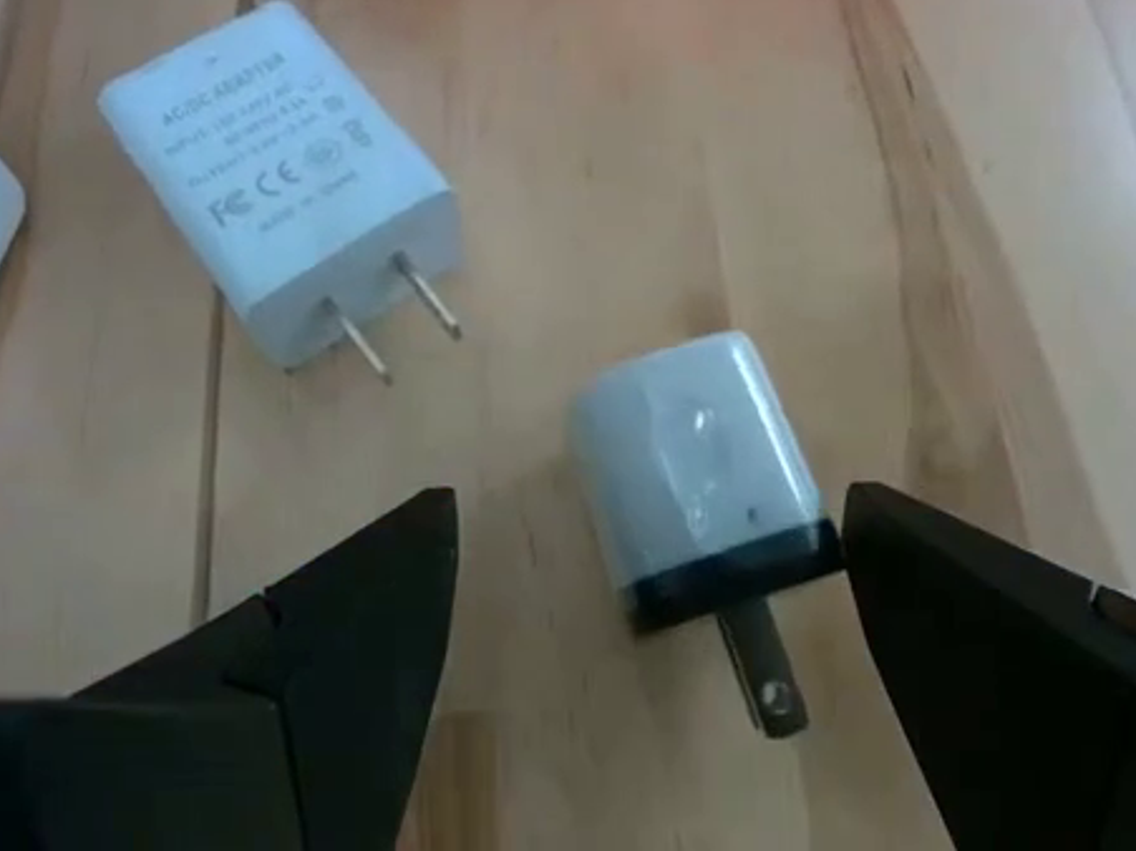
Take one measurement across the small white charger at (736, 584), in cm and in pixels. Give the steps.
Real size ≈ 5.4 cm
Opposite edges: (647, 355), (794, 733)
Apparent size = √((794 − 647)² + (733 − 355)²) = 406 px
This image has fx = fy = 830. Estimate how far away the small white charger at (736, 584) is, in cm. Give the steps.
Depth = focal length × real size ÷ apparent size = 830 × 5.4 ÷ 406 = 11.0 cm
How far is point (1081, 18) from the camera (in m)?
0.173
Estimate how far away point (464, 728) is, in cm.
12.3
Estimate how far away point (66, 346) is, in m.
0.142
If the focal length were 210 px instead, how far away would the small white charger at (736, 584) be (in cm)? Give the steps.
Depth = focal length × real size ÷ apparent size = 210 × 5.4 ÷ 406 = 2.8 cm
